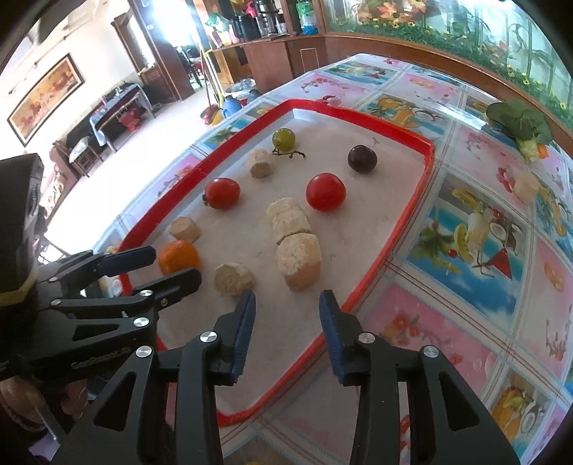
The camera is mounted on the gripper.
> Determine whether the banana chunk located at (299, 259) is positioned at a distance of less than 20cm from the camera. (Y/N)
Y
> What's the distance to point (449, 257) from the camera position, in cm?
14.3cm
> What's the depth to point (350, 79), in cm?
32.7cm
